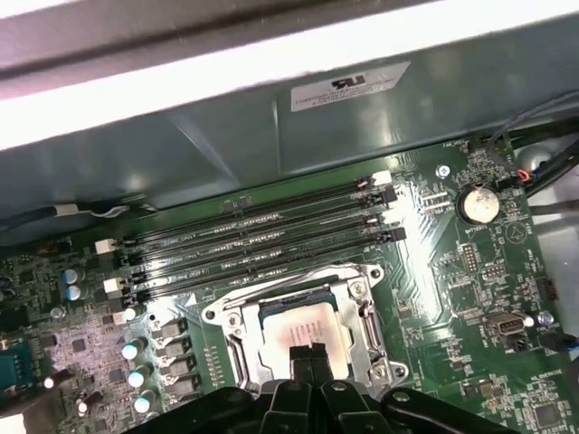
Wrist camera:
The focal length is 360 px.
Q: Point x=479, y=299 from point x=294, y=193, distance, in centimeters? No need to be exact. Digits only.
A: 12
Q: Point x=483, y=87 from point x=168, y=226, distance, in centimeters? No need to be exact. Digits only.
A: 16
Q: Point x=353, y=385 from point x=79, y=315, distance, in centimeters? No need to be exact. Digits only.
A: 16
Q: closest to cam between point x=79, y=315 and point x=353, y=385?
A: point x=353, y=385
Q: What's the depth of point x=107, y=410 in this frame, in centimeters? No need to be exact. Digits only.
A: 20
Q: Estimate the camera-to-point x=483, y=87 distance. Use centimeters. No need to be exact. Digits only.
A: 12
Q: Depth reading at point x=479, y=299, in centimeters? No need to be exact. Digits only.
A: 20
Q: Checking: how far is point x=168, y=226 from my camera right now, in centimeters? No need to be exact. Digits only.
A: 20
